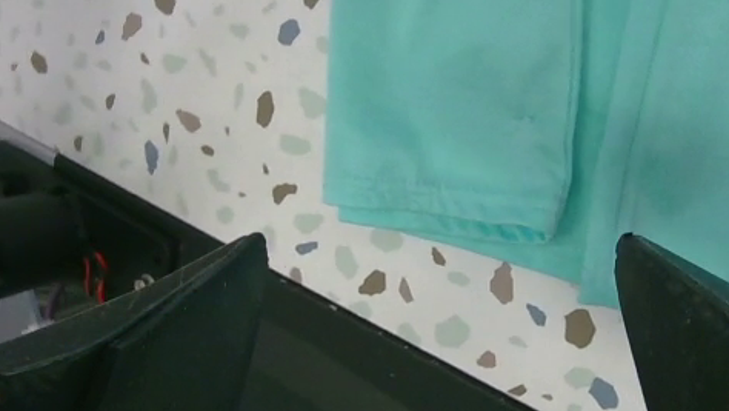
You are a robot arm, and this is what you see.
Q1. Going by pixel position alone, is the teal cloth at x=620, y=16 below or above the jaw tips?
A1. above

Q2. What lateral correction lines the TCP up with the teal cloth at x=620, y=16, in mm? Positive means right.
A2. 72

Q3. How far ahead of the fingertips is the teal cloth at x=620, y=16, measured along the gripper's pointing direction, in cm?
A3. 12.7

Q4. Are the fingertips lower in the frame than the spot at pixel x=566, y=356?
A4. no

